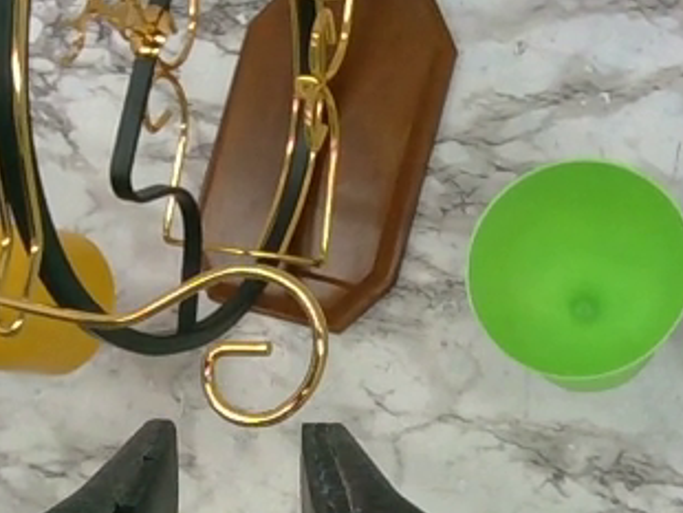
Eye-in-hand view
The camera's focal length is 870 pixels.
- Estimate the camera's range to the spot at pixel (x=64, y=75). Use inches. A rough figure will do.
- About 24 in.
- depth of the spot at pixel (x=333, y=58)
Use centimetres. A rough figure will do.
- That's 52 cm.
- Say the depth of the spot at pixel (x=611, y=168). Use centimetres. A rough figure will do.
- It's about 33 cm away.
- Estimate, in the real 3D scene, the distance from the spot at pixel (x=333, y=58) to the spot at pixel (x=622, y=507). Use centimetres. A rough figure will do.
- 30 cm or so.
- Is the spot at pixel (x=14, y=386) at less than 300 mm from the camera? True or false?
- false
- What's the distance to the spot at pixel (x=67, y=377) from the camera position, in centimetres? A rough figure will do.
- That's 57 cm.
